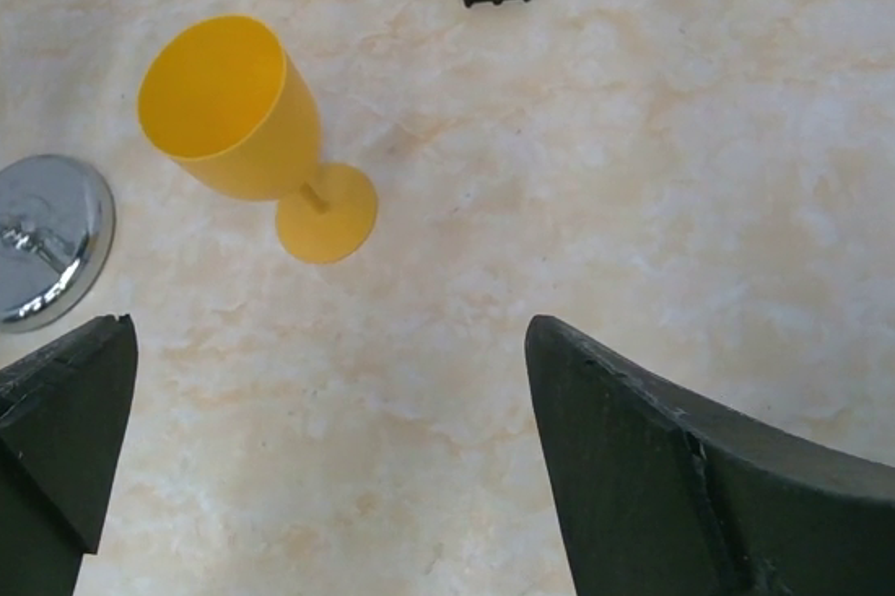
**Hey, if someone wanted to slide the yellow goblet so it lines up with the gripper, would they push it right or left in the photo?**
right

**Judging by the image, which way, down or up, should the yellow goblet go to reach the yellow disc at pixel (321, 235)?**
down

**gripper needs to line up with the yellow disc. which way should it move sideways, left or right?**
left

